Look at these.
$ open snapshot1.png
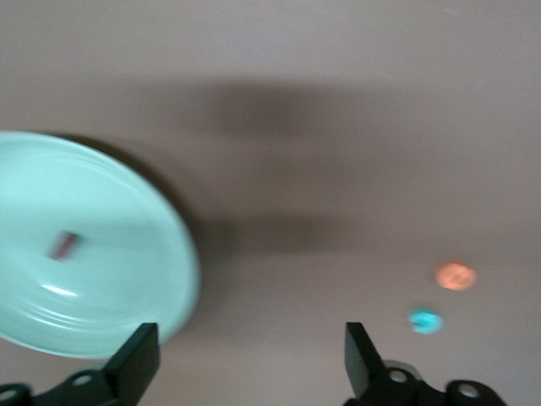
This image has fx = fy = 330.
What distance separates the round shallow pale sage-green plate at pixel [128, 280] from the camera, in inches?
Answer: 10.8 in.
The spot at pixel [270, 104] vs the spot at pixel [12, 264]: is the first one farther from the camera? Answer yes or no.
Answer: No.
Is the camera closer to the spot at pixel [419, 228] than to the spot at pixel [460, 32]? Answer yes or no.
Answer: No.
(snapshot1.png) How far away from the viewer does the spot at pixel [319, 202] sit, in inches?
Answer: 10.0 in.
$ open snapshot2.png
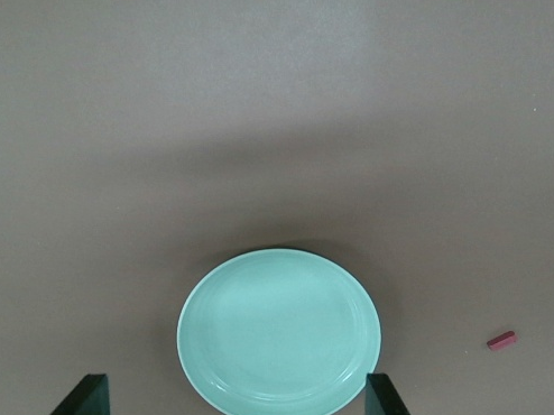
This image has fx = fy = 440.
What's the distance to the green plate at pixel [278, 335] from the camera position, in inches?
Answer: 17.3 in.
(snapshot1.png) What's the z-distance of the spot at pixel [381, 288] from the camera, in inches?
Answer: 11.5 in.
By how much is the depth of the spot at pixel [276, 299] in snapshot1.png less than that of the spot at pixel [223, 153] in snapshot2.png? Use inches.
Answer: 4.0 in.
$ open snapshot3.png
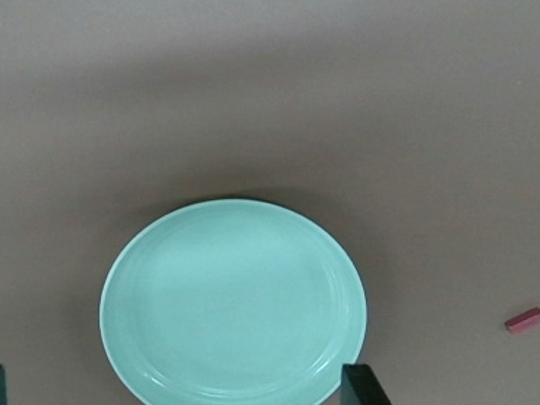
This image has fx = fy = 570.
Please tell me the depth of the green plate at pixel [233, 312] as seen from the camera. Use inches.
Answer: 17.6 in.
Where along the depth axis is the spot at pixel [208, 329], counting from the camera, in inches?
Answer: 17.7 in.
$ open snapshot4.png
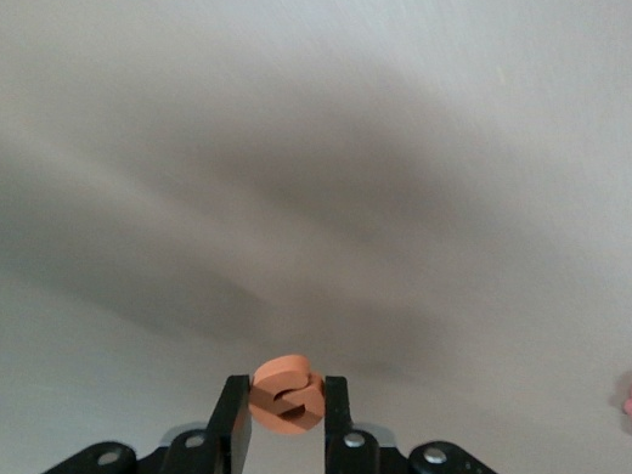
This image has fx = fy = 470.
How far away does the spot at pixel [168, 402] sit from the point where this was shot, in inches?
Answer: 8.2 in.
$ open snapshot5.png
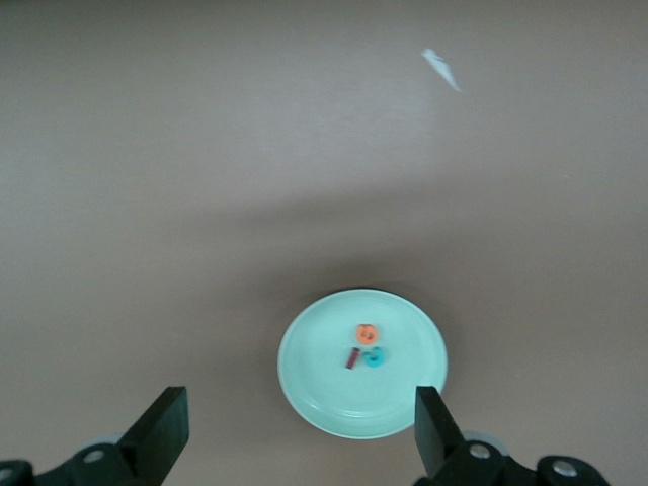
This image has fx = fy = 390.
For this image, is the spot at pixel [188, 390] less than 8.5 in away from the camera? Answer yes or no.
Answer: No.
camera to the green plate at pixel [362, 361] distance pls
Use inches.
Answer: 19.0 in.
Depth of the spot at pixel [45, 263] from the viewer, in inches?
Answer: 18.4 in.
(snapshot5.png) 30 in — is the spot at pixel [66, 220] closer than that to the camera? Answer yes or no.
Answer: Yes.
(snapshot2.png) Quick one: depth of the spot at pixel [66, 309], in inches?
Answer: 17.0 in.
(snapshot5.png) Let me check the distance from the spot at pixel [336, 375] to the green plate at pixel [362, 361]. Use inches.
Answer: 1.5 in.
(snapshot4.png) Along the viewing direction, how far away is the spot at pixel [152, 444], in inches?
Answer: 8.6 in.
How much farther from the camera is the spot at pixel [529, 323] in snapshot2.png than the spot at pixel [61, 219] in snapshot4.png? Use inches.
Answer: 10.5 in.
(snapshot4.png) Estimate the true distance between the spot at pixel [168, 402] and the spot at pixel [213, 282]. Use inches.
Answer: 2.5 in.
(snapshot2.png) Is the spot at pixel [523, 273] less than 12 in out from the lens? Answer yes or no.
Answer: No.
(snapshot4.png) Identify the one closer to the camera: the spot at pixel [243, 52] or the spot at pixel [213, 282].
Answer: The spot at pixel [243, 52].
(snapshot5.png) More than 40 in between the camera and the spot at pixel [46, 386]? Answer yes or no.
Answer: No.
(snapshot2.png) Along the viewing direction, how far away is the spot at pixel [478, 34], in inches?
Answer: 14.7 in.
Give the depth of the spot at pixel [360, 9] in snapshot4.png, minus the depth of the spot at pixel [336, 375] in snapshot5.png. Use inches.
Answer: -13.4 in.
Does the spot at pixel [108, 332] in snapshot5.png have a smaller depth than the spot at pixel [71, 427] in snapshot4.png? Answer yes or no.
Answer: No.
